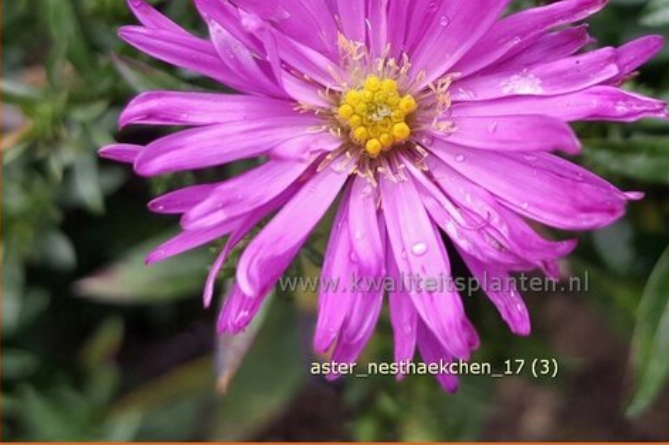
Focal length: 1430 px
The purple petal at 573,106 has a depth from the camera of 10 centimetres.
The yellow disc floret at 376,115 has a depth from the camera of 12 centimetres.
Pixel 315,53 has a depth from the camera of 11 centimetres.
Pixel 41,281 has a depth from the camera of 16 centimetres.
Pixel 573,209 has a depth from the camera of 10 centimetres.
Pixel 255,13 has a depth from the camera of 10 centimetres.
